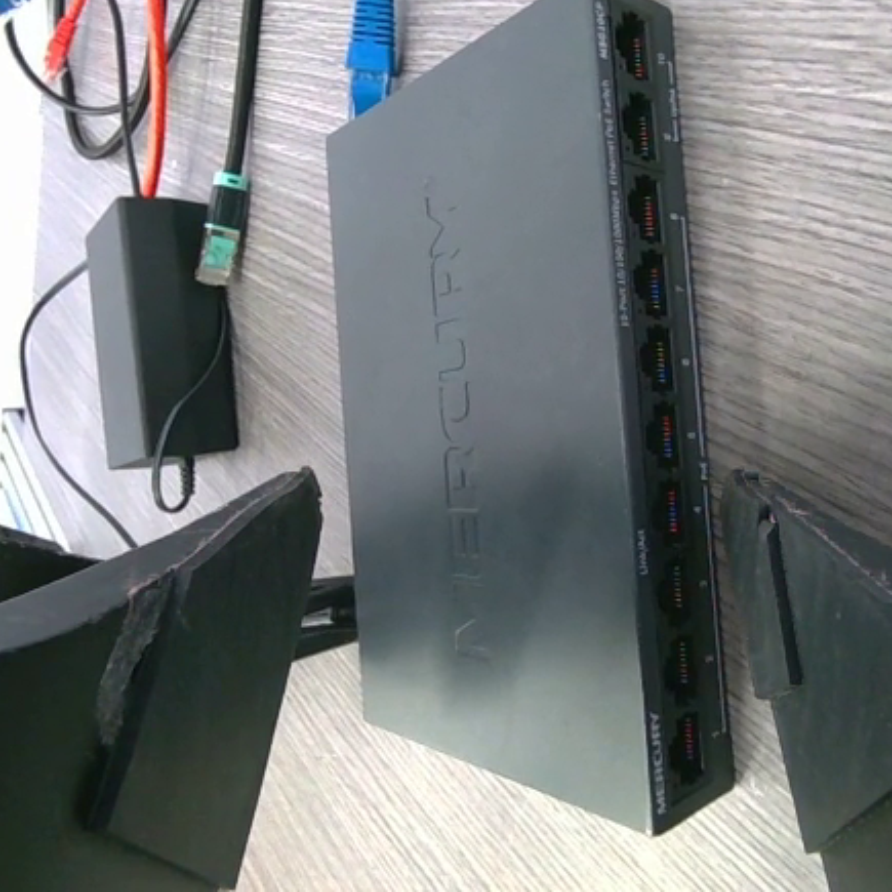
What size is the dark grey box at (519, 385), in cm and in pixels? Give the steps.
Actual size ≈ 15.5 cm
Opposite edges: (490, 33), (553, 793)
Apparent size = √((553 - 490)² + (793 - 33)²) = 763 px
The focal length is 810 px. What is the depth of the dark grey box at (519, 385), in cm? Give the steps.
Distance = focal length × actual size / apparent size = 810 × 15.5 / 763 = 16.5 cm
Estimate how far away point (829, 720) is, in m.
0.10
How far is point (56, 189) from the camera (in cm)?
55.6
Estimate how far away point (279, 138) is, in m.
0.30
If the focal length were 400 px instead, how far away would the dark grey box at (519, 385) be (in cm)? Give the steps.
Distance = focal length × actual size / apparent size = 400 × 15.5 / 763 = 8.1 cm
